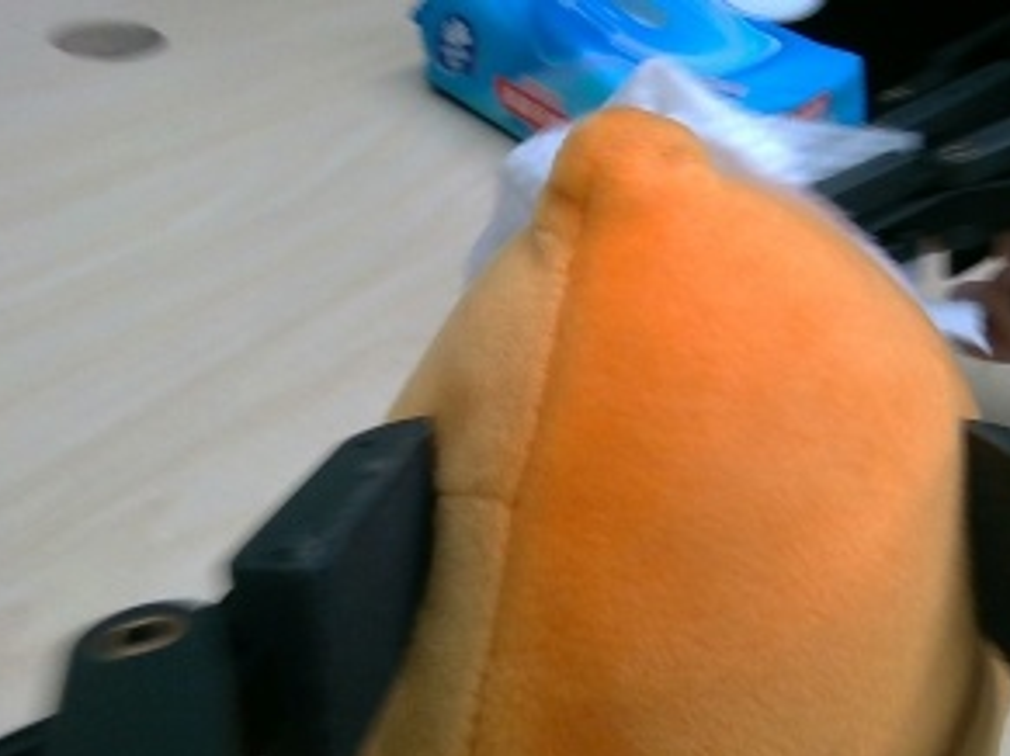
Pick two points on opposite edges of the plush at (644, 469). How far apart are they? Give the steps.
Real span ~ 6.2 cm
Opposite edges: (439, 469), (959, 469)
Apparent span = 959 - 439 = 520 px
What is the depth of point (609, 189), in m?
0.090
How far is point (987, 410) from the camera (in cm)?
28.4
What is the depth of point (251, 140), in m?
0.332
